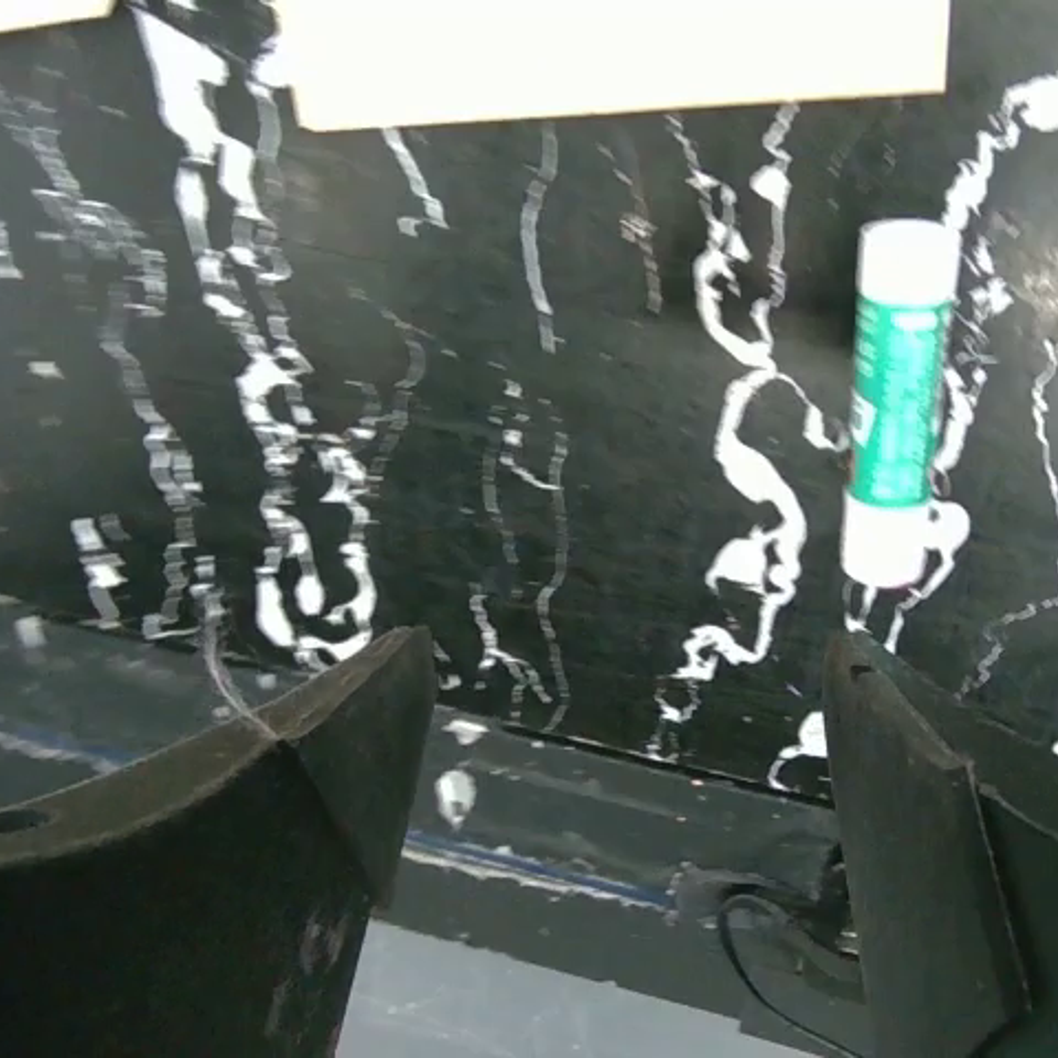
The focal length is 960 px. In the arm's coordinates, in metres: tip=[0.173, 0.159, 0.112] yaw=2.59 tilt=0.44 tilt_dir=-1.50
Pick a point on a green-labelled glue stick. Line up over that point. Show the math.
Green-labelled glue stick: at (907, 247)
Where the gripper would land: (743, 413)
Gap right in the image ~ 0.034 m
Gap up in the image ~ 0.044 m
Image right, in the arm's axes = (cos(yaw), sin(yaw)) = (cos(2.59), sin(2.59)) = (-0.852, 0.524)
Image up, in the arm's axes = (-sin(yaw), cos(yaw)) = (-0.524, -0.852)
Move = gap right * image right + gap up * image up = 0.034 * (-0.852, 0.524) + 0.044 * (-0.524, -0.852) = (-0.052, -0.020) m
Goal = tip + move = (0.173, 0.159) + (-0.052, -0.020) = (0.121, 0.139) m
Distance to move = sqrt((-0.052)**2 + (-0.020)**2) = 0.056 m
Lined up already (within 0.02 m)? 0.056 >= 0.02, so no
